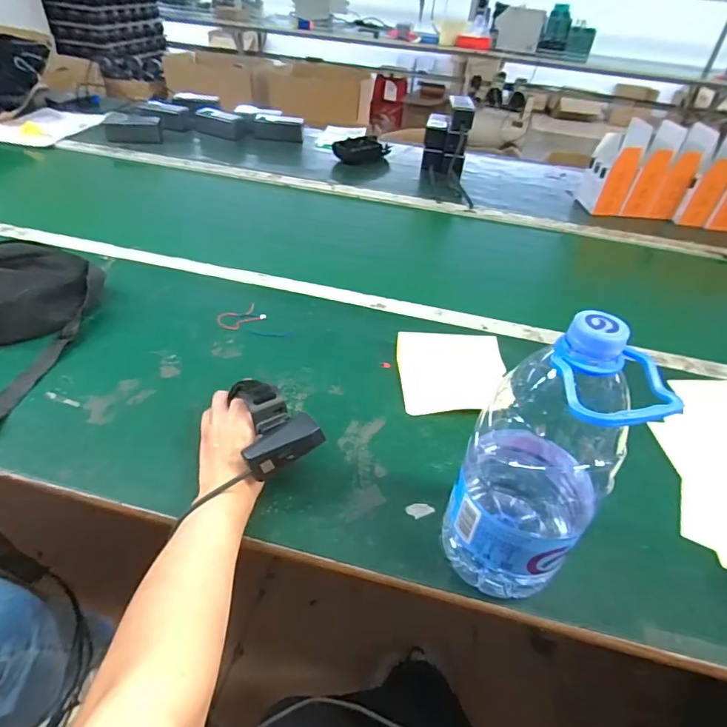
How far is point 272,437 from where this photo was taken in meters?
0.422

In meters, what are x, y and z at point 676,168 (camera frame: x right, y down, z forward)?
(0.673, -0.420, 1.012)

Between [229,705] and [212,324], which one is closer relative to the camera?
[212,324]

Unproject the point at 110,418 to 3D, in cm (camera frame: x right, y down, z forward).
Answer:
(-28.0, 6.1, 52.0)

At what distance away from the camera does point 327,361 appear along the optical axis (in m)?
0.613

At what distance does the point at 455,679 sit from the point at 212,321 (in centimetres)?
93.9

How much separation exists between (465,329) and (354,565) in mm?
387

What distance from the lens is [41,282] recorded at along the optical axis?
0.611 m

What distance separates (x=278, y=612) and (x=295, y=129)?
1261 millimetres

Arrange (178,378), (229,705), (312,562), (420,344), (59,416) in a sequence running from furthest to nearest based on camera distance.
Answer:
(229,705), (420,344), (178,378), (59,416), (312,562)

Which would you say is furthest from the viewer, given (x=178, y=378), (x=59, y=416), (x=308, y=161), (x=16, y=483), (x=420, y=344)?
(x=308, y=161)

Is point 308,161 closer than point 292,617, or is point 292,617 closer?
point 292,617

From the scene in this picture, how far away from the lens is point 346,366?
609mm

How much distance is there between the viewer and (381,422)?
0.542 meters

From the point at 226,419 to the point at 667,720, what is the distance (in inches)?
45.18

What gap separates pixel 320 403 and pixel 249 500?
16.6cm

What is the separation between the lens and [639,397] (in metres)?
0.286

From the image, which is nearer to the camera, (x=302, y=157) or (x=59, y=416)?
(x=59, y=416)

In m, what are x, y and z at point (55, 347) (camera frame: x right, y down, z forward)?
(-0.386, -0.020, 0.589)

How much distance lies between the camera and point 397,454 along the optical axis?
0.510m

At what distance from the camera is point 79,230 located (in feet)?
4.779

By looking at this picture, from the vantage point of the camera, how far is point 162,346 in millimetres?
609

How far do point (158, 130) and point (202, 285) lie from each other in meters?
0.789
